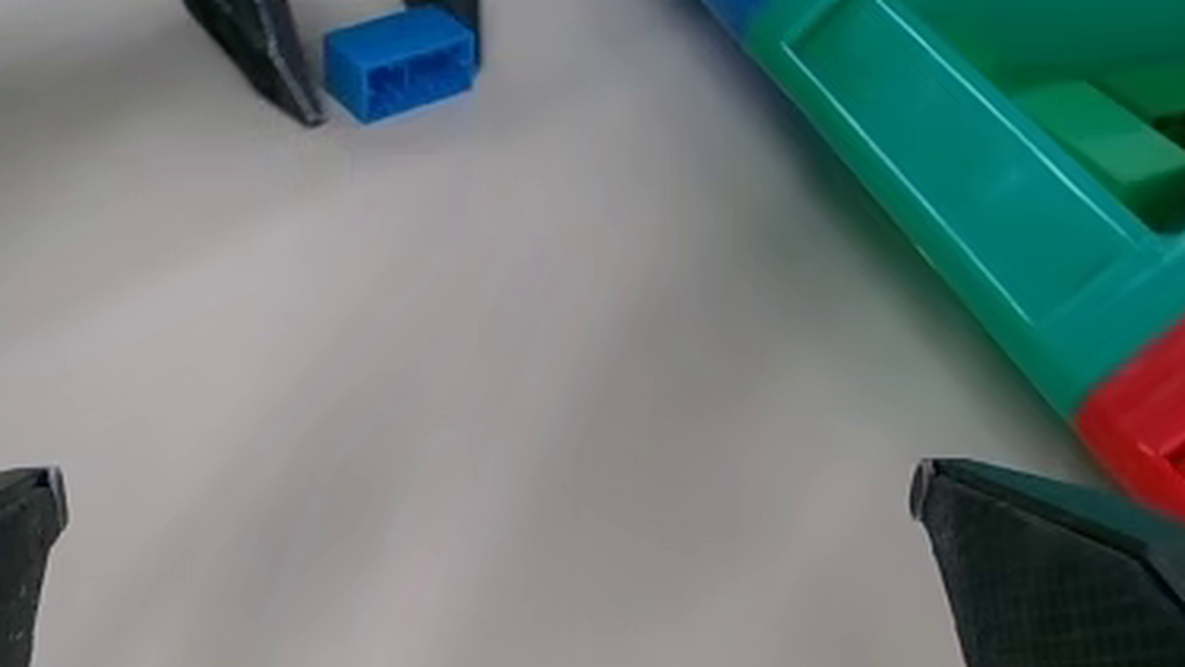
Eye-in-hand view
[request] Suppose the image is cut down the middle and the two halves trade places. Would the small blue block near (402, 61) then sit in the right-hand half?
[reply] yes
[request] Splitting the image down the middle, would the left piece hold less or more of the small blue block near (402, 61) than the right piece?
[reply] more
